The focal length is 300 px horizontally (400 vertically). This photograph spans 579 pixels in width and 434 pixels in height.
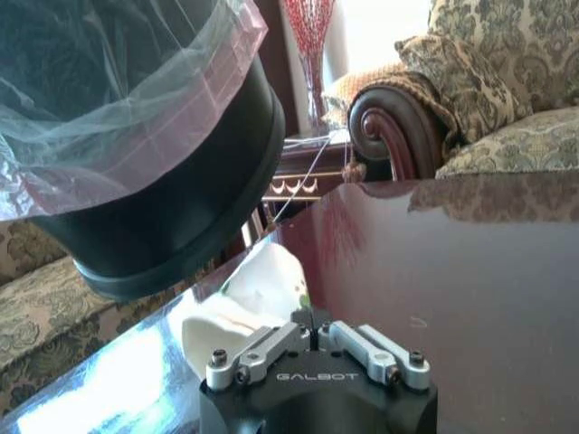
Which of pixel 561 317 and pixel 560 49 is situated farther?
pixel 560 49

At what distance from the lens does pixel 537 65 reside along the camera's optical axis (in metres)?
1.142

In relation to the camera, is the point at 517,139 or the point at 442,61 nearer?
the point at 517,139

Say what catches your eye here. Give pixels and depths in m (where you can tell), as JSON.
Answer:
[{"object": "white wad", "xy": [243, 303]}, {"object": "glossy table", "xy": [470, 270], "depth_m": 0.289}, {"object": "bin", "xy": [163, 190]}]

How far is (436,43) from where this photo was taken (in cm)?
104.4

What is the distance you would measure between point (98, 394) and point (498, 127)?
4.004ft

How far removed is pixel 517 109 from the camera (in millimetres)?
1078

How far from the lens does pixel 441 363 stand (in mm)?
206

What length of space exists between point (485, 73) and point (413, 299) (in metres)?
1.069

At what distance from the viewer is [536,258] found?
282 mm

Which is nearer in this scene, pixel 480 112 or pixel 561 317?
pixel 561 317

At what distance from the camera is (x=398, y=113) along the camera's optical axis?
100.8cm

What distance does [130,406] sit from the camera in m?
0.245

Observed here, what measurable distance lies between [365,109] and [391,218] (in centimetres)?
71.3

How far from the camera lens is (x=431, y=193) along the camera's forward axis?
0.511m

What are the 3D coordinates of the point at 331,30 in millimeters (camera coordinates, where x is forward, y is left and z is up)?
(2055, -273, 1004)

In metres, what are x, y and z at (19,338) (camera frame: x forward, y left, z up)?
(0.590, 0.554, -0.179)

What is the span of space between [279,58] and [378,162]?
4.732 ft
